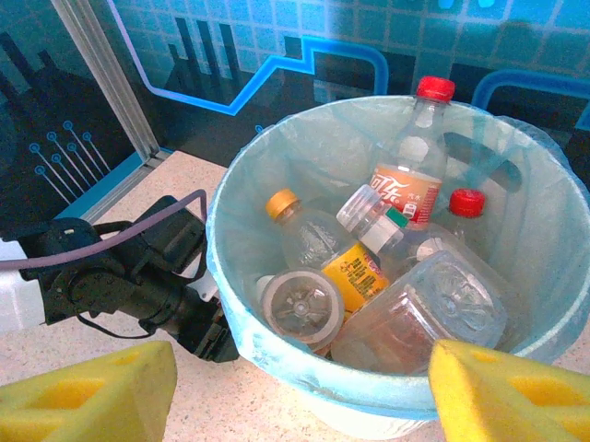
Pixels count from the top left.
Input: How much reach is still needed along the approach axis to get level with the red-capped bottle @ (410,169)? (in centimetres) A rough figure will do. Leave out the unit.
Output: 23
Input: How far to go forward till I'm level with the yellow label @ (355,273)? (in centimetres) A rough figure will do. Leave out the unit.
Output: 18
Input: Give me the fingertip distance to the orange label @ (410,192). (in centimetres) A rough figure will do. Leave out the unit.
Output: 25
Input: If you want to line up with the red-capped bottle @ (410,169), is it a left or a right move?
Output: right
Input: Sideways, where's the yellow label @ (355,273) compared to the fingertips? (in centimetres) A rough figure will do.
Output: 5 to the right
